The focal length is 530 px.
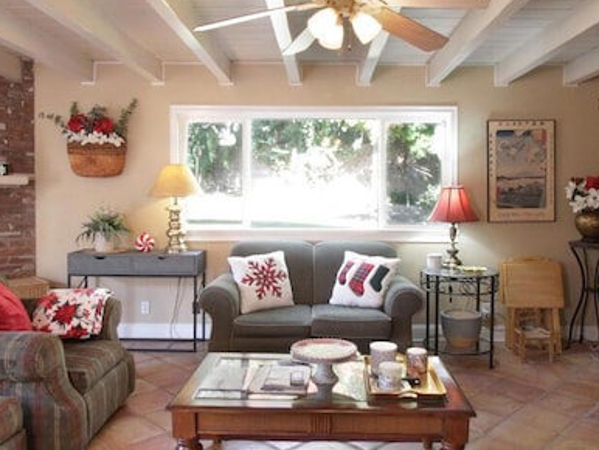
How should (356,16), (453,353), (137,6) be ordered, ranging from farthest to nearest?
(453,353) > (137,6) > (356,16)

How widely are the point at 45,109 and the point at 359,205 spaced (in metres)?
2.83

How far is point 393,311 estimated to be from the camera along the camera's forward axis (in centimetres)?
354

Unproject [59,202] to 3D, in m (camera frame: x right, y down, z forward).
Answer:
(-2.08, -0.19, 4.61)

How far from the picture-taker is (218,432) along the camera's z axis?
2126 millimetres

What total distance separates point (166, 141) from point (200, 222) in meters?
0.76

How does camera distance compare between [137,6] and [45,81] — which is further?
[45,81]

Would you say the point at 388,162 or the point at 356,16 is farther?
the point at 388,162

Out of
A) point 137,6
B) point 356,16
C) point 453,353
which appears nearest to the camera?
point 356,16

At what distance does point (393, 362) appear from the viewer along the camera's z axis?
2.30 meters

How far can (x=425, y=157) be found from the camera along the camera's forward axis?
185 inches

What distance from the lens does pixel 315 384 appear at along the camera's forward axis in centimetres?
226

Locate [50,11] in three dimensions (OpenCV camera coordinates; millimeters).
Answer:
(-1292, -1107, 2765)

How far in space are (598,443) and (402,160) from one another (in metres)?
2.68

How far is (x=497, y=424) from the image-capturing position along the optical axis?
9.53 ft

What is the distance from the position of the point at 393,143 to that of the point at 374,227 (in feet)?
2.48

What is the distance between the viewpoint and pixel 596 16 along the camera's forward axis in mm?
2947

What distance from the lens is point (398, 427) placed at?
207 cm

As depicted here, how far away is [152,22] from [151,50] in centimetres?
74

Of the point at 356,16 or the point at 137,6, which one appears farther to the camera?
the point at 137,6

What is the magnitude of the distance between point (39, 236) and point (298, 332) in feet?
8.46

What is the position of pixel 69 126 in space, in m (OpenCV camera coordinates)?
(-1.91, -0.82, 4.41)

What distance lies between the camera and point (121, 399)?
3.06 meters
